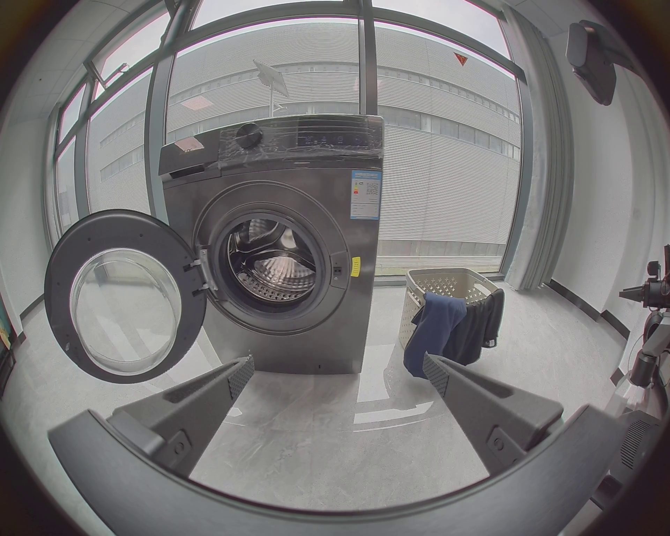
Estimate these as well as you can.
* **distance camera to the surface at (469, 252):** 1.340 meters
* **range offset the surface at (466, 291) behind the surface at (218, 272):** 0.303 meters
* **shallower of the surface at (293, 214) and the surface at (445, 198):** The surface at (293, 214)
* **the surface at (293, 214) to the surface at (466, 291) straight line:** 0.866 meters
